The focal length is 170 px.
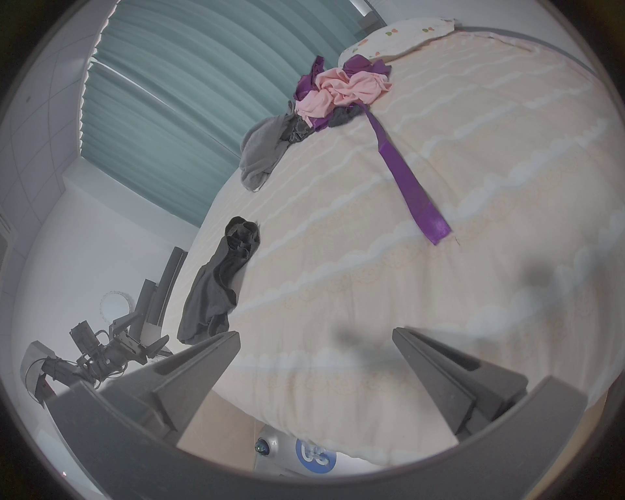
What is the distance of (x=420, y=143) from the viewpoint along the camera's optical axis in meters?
0.14

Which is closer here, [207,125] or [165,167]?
[207,125]

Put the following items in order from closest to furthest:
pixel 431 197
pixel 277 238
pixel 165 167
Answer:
pixel 431 197 < pixel 277 238 < pixel 165 167

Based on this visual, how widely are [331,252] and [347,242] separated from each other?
0.02 meters

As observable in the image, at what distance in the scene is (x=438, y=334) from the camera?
7.7 cm

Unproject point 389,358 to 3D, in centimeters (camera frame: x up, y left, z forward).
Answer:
(-6.8, -4.8, 9.0)

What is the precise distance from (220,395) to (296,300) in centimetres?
21.0

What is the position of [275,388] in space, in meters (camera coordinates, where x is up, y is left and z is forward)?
(-0.134, 0.036, 0.134)

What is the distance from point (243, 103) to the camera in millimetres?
1132

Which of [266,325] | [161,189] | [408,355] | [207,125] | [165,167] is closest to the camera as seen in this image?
[408,355]

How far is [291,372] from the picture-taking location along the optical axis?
0.13m

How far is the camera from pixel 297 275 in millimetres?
183

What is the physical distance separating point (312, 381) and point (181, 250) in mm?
2957

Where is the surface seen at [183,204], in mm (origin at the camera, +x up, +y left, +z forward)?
(691, 1943, 2114)

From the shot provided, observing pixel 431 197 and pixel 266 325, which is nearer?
pixel 431 197

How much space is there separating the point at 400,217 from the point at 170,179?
269.9cm

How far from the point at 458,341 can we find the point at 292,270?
16.5 centimetres

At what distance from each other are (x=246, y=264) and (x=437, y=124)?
0.34 metres

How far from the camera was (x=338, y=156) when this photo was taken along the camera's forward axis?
23.7 cm

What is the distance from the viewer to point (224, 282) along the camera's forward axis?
28.6 centimetres

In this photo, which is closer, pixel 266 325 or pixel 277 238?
pixel 266 325

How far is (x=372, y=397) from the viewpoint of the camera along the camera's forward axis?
8.3 centimetres

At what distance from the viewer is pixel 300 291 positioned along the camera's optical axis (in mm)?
169
